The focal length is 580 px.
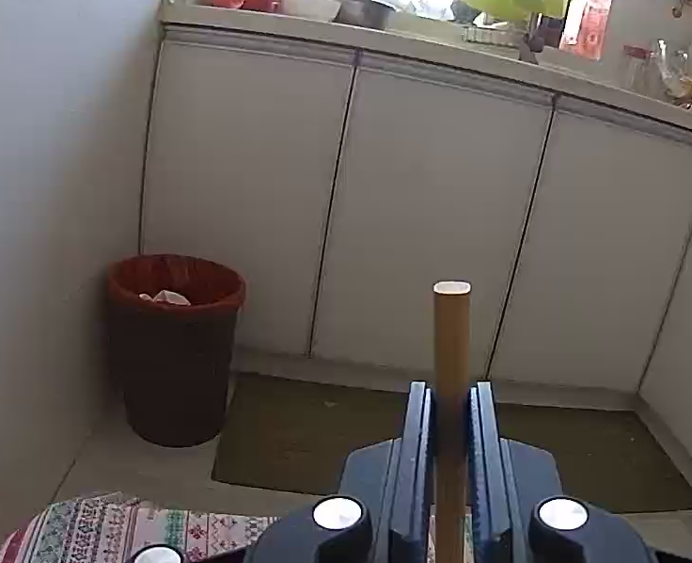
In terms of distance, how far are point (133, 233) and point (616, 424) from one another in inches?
46.73

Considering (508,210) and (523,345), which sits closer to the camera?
(508,210)

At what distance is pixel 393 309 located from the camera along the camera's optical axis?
4.003 feet

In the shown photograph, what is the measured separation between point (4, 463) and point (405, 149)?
0.883 meters

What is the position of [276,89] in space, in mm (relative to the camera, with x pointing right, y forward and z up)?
(-140, 1063, 360)

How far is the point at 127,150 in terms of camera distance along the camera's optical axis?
3.313ft

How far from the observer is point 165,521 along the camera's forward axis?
1.735ft

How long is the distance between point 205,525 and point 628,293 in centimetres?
104.1

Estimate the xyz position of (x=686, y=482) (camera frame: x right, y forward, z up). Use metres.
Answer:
(0.729, 1.063, -0.457)

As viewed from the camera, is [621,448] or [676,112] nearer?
[676,112]

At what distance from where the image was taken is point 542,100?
1.052m

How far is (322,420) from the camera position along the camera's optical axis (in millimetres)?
1185

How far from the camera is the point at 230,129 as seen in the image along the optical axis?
1.091 meters

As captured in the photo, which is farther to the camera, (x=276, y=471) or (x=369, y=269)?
(x=369, y=269)

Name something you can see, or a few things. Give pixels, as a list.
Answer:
- upright chopstick [452,491]

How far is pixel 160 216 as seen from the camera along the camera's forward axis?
1.156 m

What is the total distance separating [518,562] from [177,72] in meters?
1.137

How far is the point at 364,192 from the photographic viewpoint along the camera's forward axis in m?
1.129
